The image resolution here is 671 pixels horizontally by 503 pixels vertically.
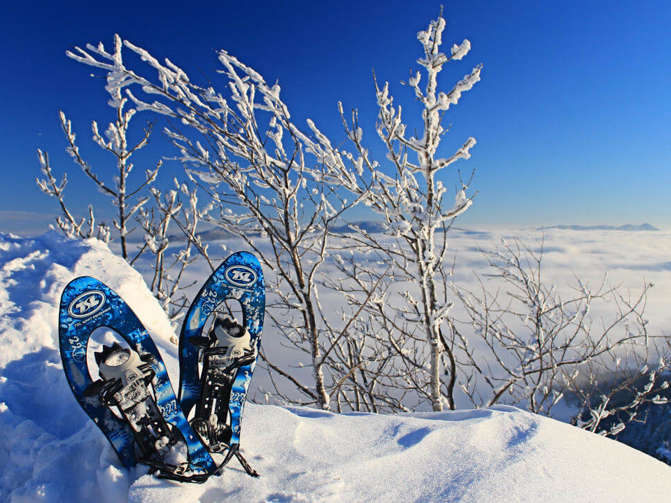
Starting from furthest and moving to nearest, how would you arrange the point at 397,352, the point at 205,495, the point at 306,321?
the point at 397,352, the point at 306,321, the point at 205,495

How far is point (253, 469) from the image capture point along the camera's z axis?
1735 mm

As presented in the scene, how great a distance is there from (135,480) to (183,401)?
1.59 ft

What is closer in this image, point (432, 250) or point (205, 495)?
point (205, 495)

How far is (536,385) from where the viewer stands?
4596 millimetres

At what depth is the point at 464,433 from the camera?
2.05 m

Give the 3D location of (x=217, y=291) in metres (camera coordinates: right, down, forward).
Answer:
(-0.71, 0.24, 2.28)

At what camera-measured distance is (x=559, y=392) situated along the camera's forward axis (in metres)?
5.06

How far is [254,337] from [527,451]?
1.60 metres

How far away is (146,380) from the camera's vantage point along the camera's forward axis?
1.80 metres

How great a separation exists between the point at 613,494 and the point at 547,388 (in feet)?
10.8

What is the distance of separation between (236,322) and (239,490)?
788mm

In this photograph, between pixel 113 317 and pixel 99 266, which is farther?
pixel 99 266

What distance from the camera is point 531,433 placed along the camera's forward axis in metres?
2.11

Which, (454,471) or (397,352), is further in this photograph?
(397,352)

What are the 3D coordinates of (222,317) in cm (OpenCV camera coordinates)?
(-62, 36, 207)

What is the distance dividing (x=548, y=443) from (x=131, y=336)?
228 centimetres

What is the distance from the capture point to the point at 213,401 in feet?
6.59

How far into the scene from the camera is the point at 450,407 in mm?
4352

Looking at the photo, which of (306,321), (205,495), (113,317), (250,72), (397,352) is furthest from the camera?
(397,352)

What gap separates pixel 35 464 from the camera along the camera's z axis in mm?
1534

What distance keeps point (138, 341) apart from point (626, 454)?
2844 millimetres

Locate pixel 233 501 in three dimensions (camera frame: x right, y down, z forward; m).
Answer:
(-0.41, 1.00, 1.52)
